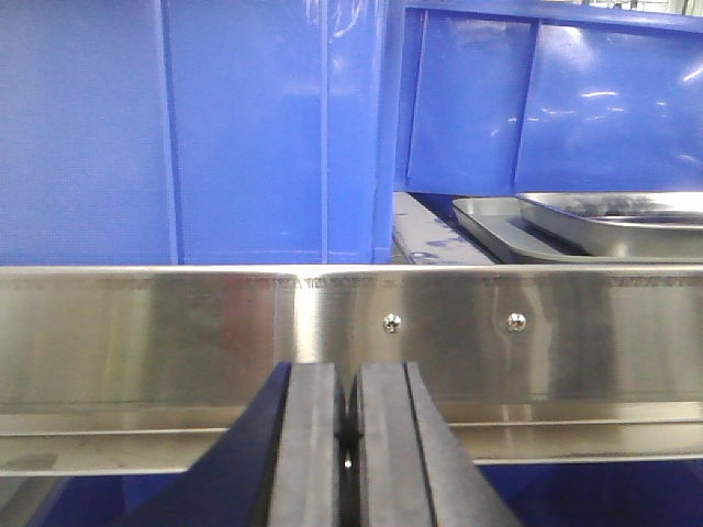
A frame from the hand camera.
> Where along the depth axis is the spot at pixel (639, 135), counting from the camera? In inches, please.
21.1 in.
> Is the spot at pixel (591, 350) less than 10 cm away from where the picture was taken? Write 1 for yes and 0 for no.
0
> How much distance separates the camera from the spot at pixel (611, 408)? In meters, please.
0.263 m.
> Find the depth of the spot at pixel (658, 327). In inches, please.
10.1 in.
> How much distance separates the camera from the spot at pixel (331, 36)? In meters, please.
0.252 m.
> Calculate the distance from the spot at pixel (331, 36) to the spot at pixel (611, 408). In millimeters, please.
221 mm.
